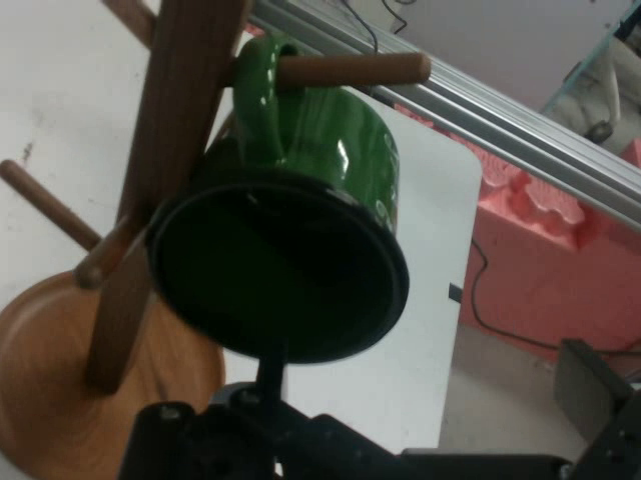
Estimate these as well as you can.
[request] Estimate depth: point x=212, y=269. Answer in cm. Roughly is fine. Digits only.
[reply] 24
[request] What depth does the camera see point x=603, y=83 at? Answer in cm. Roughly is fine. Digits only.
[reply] 206
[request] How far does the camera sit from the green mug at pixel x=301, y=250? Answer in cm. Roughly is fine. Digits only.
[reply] 25
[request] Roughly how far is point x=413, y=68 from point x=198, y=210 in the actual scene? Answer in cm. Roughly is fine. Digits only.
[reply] 10
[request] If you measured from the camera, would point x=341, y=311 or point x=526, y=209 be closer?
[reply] point x=341, y=311
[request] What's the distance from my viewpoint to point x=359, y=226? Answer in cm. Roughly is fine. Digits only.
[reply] 18
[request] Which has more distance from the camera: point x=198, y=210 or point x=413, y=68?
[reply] point x=198, y=210
